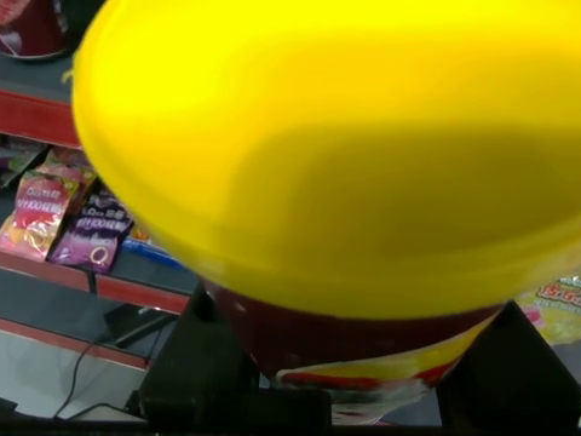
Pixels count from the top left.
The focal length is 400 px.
Estimate the distance between the camera and the point at <65, 217>. (in mm)
Answer:
767 mm.
In this image, which is closer: the point at <47, 357> or the point at <130, 264>?
Answer:
The point at <130, 264>.
which one closer to camera, the point at <21, 250> or the point at <19, 362>?
Answer:
The point at <21, 250>.
Calculate the distance from the point at <10, 69> to the point at <47, 357>. (in mm)
Answer:
959 mm.
Which is farther away in this picture, the point at <10, 69> or the point at <9, 340>?
Answer:
The point at <9, 340>.
